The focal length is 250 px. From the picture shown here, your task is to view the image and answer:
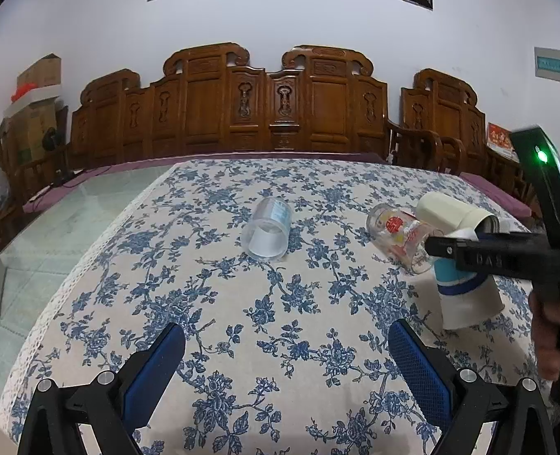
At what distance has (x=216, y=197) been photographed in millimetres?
488

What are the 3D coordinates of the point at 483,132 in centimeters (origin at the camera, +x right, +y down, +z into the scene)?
(139.0, -70.8, 124.4)

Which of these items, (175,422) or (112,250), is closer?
(175,422)

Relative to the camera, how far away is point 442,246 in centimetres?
19.0

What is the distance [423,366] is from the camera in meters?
0.070

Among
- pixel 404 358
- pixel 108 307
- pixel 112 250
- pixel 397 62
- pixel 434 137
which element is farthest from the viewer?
pixel 397 62

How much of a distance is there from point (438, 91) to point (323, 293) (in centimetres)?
163.8

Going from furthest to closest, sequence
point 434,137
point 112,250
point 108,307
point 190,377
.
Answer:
point 434,137 > point 112,250 > point 108,307 > point 190,377

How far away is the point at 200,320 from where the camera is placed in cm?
22.7

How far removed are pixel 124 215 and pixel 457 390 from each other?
0.527 meters

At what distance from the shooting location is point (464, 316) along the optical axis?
0.563ft

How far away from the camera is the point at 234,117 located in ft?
4.269

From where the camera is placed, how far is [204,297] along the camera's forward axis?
254 mm

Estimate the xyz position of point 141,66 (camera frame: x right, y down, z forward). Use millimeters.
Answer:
(-873, -1043, 1192)

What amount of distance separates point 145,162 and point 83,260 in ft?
3.686

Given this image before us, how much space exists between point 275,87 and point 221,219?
1.141 meters

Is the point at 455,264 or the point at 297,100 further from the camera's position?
the point at 297,100

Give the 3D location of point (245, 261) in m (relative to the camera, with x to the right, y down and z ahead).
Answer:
(-0.043, 0.042, 0.313)

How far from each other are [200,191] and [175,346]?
455mm

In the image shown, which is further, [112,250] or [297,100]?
[297,100]

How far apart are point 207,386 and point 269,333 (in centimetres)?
7.6

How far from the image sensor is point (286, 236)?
0.302m

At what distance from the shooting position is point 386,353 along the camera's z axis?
0.633 feet
